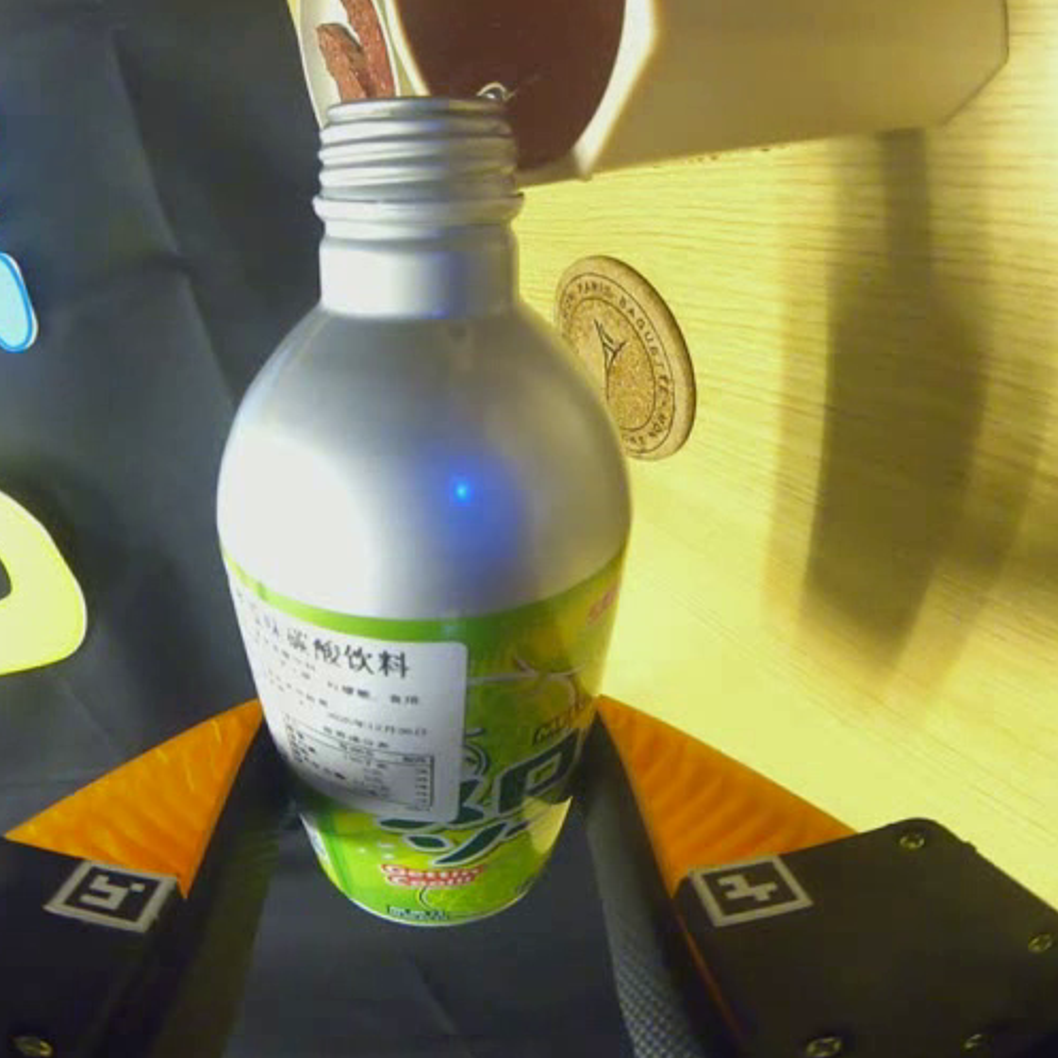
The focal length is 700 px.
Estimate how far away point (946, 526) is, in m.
0.18
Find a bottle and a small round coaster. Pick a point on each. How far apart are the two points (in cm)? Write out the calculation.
Bottle: pixel (420, 475), depth ≈ 8.3 cm
Small round coaster: pixel (618, 326), depth ≈ 30.9 cm
Difference in the image plane ≈ 10.4 cm
Depth difference = 30.9 − 8.3 = 22.6 cm
Straight-line distance = √(difference in the image plane² + depth difference²) = √(10.4² + 22.6²) = 24.9 cm
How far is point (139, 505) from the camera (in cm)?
71.0
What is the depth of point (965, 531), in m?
0.17
